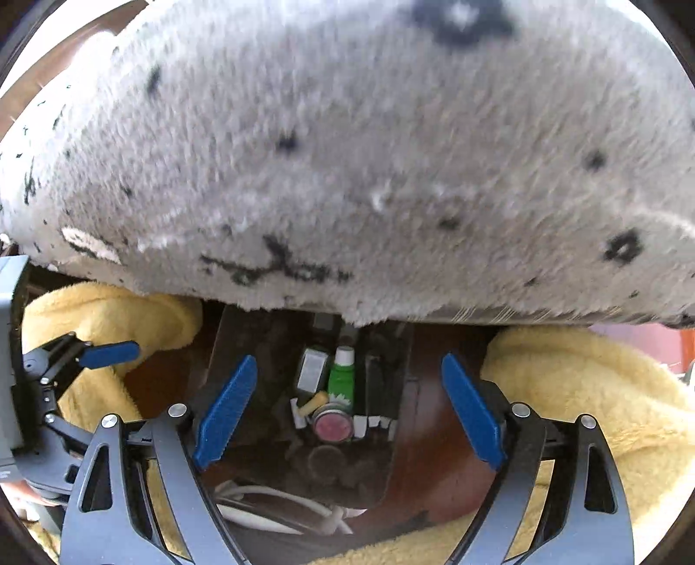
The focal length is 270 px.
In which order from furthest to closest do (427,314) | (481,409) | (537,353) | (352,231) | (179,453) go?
(537,353), (427,314), (352,231), (481,409), (179,453)

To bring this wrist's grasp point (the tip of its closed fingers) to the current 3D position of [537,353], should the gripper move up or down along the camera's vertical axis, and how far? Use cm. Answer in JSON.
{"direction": "down", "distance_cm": 3.5}

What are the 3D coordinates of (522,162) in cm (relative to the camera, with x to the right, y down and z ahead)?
(5.4, -3.8, 6.3)

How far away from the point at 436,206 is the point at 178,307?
43.0 cm

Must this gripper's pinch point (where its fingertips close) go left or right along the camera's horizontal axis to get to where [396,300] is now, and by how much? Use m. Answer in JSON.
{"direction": "right", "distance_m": 0.027}

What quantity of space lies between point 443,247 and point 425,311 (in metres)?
0.060

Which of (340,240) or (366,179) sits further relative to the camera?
(340,240)

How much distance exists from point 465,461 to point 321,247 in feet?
1.320

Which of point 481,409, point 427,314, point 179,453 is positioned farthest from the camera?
point 427,314

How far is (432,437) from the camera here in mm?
343

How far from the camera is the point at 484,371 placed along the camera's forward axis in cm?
31.4

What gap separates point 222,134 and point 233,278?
11.9cm

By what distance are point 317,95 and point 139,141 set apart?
80mm

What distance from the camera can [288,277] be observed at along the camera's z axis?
0.160m

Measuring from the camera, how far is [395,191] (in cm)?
8.5

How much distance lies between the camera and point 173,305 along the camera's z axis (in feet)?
1.215

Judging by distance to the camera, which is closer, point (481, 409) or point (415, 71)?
point (415, 71)

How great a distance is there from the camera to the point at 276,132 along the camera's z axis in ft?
0.238

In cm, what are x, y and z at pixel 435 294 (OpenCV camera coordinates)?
(4.8, 0.4, 14.2)

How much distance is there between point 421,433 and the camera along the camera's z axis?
34.9 centimetres

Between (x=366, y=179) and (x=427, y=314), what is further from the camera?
(x=427, y=314)

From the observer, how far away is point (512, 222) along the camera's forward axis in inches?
3.31

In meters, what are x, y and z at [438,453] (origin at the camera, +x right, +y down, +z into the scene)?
(0.140, 0.256, 0.333)

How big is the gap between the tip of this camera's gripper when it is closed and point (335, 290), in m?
0.043

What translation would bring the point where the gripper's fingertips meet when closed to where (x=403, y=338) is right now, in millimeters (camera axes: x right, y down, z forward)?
(49, 10, 101)

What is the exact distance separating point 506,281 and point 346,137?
10.3 cm

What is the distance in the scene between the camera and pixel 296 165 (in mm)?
83
